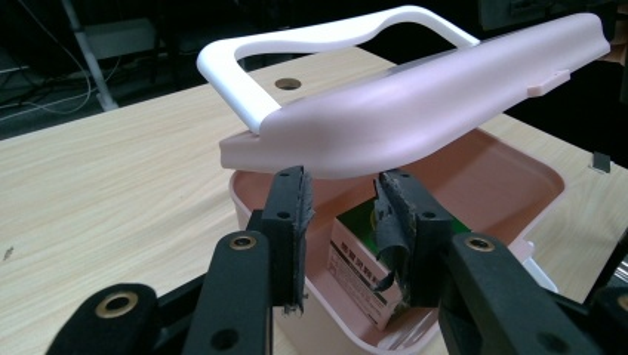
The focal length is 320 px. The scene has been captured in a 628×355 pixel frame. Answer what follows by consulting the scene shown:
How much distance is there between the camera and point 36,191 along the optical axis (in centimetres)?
37.0

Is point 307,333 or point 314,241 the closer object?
point 307,333

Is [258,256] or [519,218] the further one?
[519,218]

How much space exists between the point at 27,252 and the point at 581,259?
57.0 cm

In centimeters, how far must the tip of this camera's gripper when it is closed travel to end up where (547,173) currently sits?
22.5

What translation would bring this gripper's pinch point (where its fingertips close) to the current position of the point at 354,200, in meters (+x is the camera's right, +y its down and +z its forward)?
(0.035, 0.023, 0.247)

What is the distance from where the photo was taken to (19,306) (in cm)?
27.3

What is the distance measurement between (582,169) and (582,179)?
1.04 inches

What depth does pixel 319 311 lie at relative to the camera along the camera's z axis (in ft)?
0.552

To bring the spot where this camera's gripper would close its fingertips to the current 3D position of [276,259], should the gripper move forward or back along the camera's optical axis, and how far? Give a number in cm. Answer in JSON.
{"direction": "back", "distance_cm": 3.5}

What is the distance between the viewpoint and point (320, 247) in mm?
332

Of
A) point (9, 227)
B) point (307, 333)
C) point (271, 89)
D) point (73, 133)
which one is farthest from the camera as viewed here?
point (271, 89)

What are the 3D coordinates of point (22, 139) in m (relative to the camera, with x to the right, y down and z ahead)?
(-0.401, -0.052, 0.439)

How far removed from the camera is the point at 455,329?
0.069 metres

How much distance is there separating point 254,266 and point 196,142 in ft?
1.402

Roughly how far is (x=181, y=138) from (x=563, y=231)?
1.656ft

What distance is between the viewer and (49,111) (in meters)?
1.554

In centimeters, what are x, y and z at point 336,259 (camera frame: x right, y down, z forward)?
(2.0, 7.3, 28.7)

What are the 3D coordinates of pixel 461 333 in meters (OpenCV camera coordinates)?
(0.031, 0.033, 0.068)

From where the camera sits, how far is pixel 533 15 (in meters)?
0.233

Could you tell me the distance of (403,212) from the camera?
0.082 metres

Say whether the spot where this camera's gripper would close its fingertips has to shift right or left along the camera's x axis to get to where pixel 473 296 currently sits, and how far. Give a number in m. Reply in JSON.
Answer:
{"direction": "right", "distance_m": 0.019}

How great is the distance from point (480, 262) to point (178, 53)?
1376mm

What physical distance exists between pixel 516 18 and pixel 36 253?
1.542ft

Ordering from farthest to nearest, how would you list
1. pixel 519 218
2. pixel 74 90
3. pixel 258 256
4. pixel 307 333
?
pixel 74 90 → pixel 519 218 → pixel 307 333 → pixel 258 256

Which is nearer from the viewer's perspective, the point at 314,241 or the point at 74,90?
the point at 314,241

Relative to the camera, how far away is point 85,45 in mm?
1361
